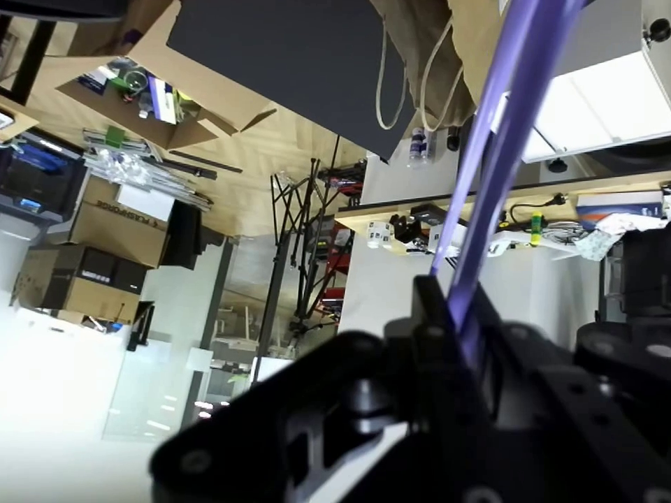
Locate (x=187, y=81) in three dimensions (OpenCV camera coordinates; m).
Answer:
(-0.543, -0.628, 1.918)

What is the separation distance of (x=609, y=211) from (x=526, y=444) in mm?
1728

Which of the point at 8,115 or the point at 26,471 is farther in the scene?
the point at 26,471

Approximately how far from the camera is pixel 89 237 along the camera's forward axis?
3.684 metres

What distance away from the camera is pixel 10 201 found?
12.231 feet

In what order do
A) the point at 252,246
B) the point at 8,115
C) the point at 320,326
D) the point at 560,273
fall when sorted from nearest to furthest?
the point at 8,115, the point at 560,273, the point at 320,326, the point at 252,246

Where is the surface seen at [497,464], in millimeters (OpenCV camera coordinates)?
(24, 32, 75)

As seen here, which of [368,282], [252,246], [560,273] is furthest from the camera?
[252,246]

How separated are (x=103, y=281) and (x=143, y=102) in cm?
172.3

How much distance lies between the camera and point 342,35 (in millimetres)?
834

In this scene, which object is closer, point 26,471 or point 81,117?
point 81,117

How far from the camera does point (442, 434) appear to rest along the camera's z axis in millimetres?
83

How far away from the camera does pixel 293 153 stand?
3.190 m

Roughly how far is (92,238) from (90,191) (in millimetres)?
339

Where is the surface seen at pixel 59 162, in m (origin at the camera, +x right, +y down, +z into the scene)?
(-2.062, -0.667, 3.929)

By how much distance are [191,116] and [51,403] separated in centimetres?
294.5

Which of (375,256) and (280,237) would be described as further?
(280,237)

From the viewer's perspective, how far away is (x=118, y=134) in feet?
10.994

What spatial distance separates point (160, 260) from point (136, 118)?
1752 mm

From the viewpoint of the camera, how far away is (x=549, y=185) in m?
1.630

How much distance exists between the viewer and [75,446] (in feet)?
13.669

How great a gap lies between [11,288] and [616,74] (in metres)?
4.269

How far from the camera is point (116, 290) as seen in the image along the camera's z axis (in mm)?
3720
